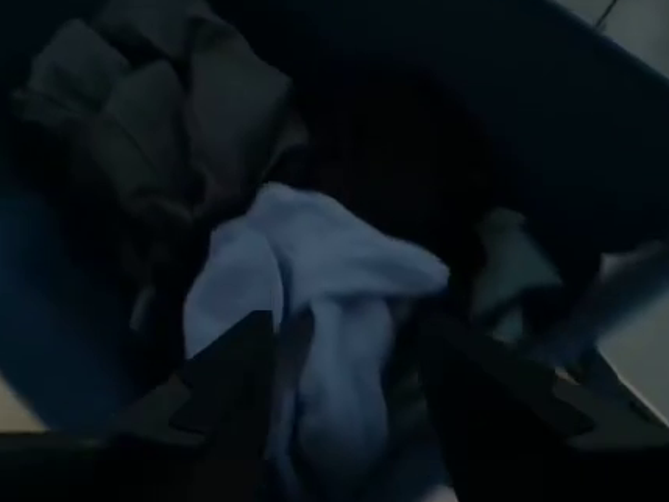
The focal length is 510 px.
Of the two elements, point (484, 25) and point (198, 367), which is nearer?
point (198, 367)

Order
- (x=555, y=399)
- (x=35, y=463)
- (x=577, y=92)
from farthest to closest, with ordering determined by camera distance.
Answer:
1. (x=577, y=92)
2. (x=555, y=399)
3. (x=35, y=463)

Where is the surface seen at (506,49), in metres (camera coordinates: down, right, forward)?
(-0.109, 0.092, 0.278)

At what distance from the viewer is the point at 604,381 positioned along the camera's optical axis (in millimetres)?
410

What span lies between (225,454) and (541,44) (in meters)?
0.260

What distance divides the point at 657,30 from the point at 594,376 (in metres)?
1.516

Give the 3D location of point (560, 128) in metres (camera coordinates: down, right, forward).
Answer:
(-0.064, 0.118, 0.272)

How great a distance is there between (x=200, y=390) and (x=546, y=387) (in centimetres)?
4.8

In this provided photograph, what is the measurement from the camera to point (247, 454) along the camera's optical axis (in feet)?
0.258

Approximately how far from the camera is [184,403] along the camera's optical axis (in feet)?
0.211

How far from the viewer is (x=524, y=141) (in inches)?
11.65

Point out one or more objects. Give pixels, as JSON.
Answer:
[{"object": "soft grey-blue garment", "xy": [309, 298]}]

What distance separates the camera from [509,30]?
27.1 centimetres

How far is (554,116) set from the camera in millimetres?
271

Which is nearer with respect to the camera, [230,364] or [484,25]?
[230,364]

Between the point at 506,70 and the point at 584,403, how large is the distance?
0.834 feet

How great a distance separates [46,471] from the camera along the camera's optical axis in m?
0.034

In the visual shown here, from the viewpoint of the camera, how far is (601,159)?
260 mm
